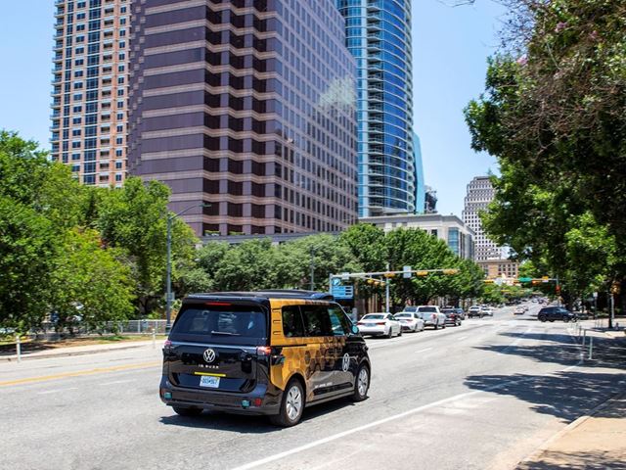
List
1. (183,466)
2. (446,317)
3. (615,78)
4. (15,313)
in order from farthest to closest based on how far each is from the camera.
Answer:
(446,317) > (15,313) > (615,78) > (183,466)

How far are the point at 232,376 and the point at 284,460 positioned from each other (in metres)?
1.86

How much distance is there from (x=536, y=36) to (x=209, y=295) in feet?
23.2

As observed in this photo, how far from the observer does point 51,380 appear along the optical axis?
14.5m

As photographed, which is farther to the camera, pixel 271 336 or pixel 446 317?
pixel 446 317

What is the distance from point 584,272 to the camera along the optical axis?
3130cm

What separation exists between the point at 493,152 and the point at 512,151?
146 cm

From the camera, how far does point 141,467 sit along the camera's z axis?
656cm

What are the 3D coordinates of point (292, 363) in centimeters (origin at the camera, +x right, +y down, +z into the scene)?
(-30, 190, 887)

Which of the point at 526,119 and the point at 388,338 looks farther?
the point at 388,338

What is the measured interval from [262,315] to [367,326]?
26838 millimetres

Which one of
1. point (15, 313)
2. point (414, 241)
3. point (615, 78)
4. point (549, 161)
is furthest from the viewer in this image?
point (414, 241)

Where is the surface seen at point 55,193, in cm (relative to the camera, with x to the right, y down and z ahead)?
(-1445, -233, 3362)

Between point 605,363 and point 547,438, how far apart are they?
14.3 m

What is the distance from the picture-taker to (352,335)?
11188mm

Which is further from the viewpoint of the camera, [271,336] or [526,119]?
[526,119]

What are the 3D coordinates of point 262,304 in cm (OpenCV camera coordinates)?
(-73, 101, 875)

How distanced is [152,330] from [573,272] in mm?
29481

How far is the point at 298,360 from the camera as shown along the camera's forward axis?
9039 mm

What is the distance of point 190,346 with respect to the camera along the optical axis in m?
8.81

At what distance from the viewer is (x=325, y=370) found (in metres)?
9.89

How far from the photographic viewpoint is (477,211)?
112 feet

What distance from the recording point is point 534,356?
22875mm
